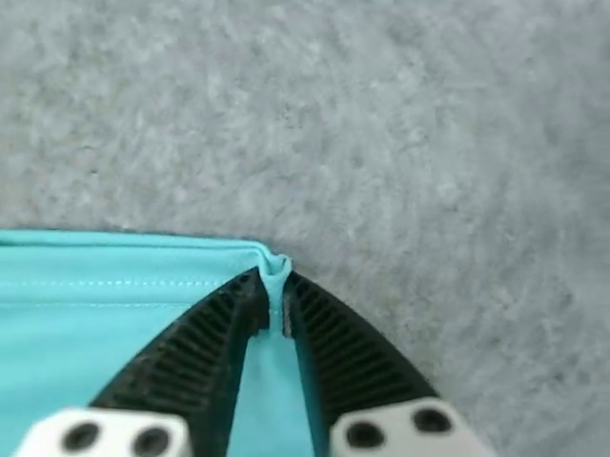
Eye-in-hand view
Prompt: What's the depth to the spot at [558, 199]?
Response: The spot at [558, 199] sits 124 millimeters from the camera.

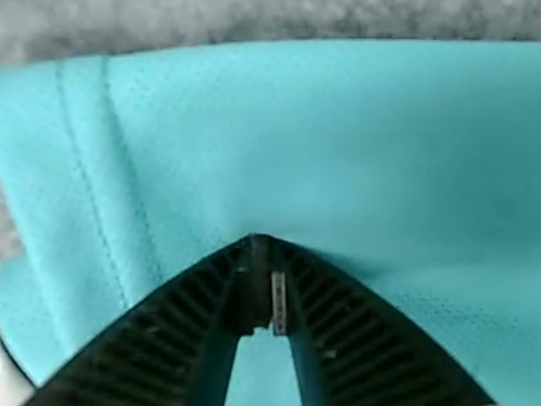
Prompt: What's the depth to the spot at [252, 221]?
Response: The spot at [252, 221] sits 115 millimeters from the camera.

